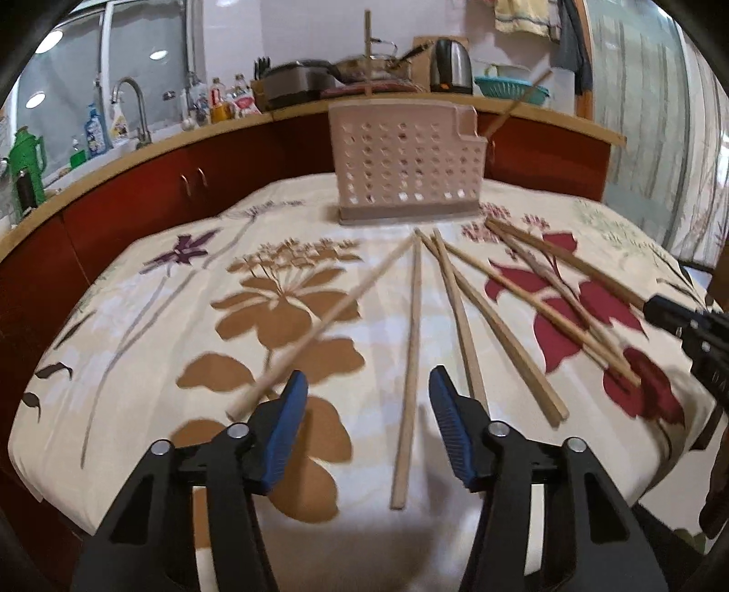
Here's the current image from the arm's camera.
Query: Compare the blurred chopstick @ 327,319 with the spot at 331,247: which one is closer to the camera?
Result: The blurred chopstick @ 327,319.
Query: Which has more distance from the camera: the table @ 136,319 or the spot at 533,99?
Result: The spot at 533,99.
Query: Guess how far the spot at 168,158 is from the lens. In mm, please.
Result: Roughly 539 mm.
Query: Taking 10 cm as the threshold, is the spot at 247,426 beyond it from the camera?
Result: Nope.
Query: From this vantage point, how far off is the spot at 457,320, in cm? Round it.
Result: Roughly 19 cm.
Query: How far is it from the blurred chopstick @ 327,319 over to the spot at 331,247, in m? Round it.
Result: Roughly 0.11 m.
